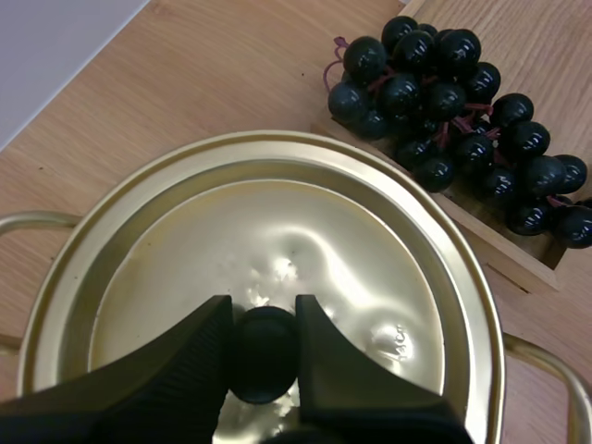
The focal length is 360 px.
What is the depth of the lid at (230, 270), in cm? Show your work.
Real size ~ 16.2 cm
Edge pixels: (61, 252), (491, 298)
Size in pixels = sqrt((491 - 61)**2 + (298 - 252)**2) = 432 px
Depth = focal length * real size / size in pixels = 360 * 16.2 / 432 = 13.5 cm
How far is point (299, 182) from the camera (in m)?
0.146
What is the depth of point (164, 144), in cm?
22.1
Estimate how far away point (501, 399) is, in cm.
12.4
